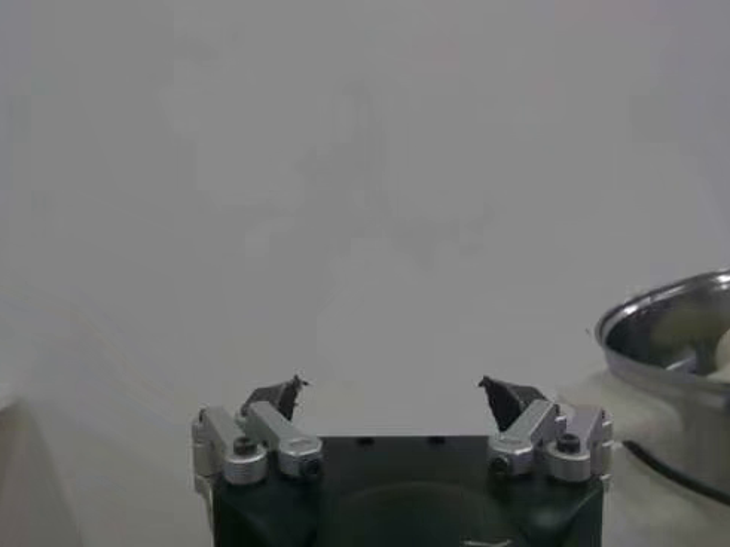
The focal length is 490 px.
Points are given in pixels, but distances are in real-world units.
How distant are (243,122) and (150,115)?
0.111 meters

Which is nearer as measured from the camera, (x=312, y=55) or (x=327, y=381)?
(x=312, y=55)

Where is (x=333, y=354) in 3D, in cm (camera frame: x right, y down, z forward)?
(-4.2, 10.8, 65.3)

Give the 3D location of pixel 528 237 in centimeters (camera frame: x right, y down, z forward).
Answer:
(21.6, -4.8, 64.4)

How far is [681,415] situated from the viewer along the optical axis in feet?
0.895

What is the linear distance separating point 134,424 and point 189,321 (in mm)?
163

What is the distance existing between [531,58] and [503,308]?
32.1 cm

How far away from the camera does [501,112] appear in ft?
2.028

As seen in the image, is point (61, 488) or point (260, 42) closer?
point (260, 42)

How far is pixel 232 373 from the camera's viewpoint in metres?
0.650

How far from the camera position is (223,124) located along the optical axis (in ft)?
1.967

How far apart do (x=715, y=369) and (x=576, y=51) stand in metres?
0.417

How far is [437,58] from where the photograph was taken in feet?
1.984

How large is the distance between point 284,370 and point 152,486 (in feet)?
0.821

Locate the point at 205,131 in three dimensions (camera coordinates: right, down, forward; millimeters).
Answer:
(-195, -174, 600)

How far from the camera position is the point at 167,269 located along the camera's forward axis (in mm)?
622

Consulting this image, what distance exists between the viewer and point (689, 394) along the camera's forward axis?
0.266 meters

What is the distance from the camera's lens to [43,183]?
59.6cm

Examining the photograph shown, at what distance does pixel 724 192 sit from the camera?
0.649 meters

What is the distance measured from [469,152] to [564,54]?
0.170 metres
